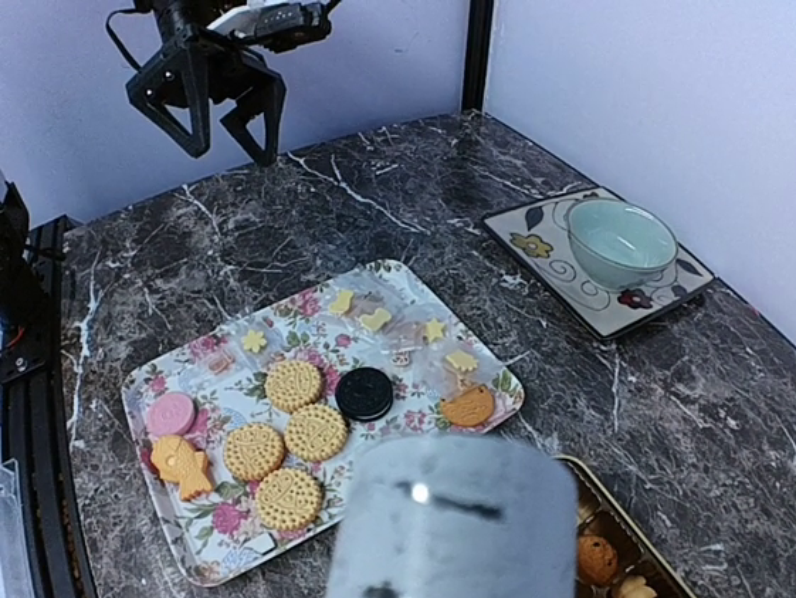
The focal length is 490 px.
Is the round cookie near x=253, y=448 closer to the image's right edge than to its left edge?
no
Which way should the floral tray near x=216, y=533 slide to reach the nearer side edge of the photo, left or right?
left
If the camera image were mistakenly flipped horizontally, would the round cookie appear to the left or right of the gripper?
right
